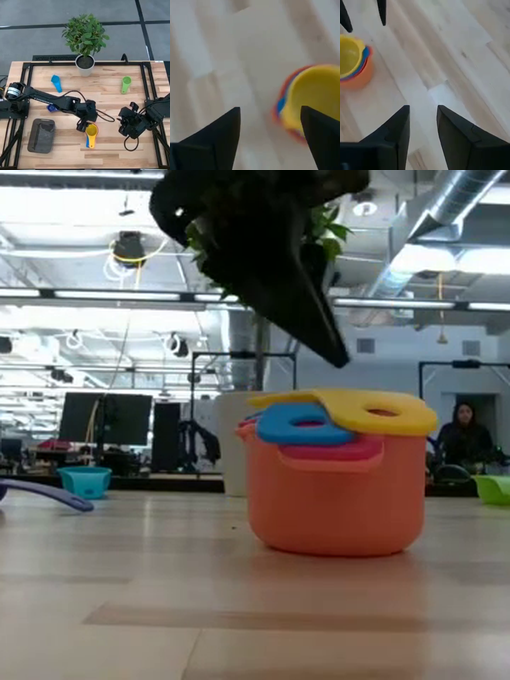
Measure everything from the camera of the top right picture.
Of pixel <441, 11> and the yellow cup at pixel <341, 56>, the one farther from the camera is pixel <441, 11>.
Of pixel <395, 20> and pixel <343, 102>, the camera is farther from pixel <395, 20>.
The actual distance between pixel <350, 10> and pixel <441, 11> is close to 20.8 cm.
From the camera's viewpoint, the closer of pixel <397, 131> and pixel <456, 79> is pixel <397, 131>.
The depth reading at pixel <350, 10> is 33.2 cm.
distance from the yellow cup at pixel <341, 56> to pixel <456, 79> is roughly 21.5 cm
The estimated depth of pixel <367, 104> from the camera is 27.1 cm.
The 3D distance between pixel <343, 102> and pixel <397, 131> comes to 24.6 cm.
